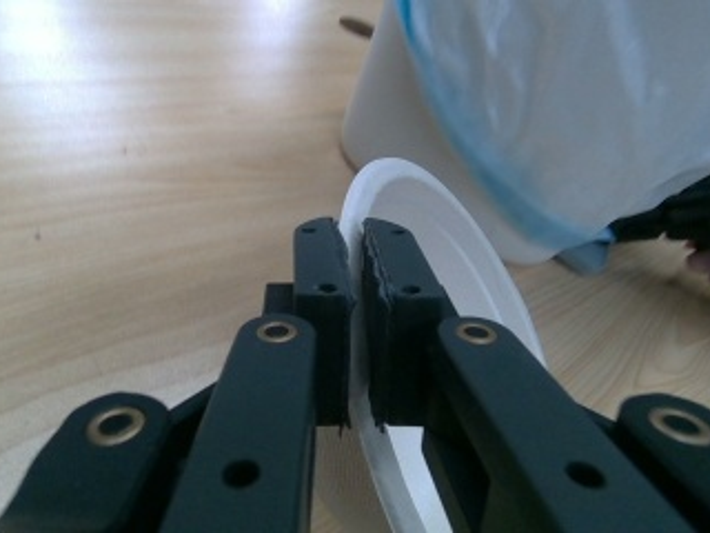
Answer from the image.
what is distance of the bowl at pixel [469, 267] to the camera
22 centimeters.
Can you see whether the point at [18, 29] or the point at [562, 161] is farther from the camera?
The point at [18, 29].
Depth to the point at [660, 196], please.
26 centimeters.
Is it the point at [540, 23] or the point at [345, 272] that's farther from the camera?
The point at [540, 23].
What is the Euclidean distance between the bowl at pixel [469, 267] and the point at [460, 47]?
11 centimeters.
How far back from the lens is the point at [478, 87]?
24 centimeters.
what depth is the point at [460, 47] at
23 centimeters.
